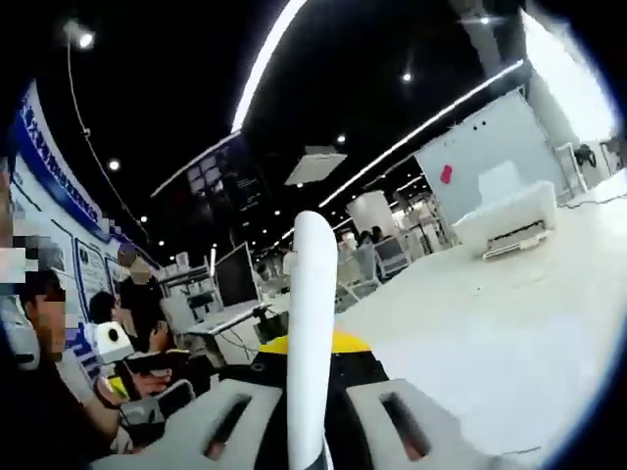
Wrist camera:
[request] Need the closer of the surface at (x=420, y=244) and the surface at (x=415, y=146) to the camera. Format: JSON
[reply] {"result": "surface at (x=420, y=244)"}
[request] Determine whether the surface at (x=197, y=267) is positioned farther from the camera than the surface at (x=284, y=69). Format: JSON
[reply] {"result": true}
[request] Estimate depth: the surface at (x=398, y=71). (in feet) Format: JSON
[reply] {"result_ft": 6.8}
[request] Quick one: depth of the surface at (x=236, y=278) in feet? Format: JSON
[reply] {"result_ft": 2.7}
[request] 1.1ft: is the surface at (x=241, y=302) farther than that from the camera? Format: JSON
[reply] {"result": true}
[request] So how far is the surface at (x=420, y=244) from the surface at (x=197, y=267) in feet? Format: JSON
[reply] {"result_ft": 15.7}
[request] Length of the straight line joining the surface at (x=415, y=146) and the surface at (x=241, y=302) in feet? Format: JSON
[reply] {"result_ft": 17.5}
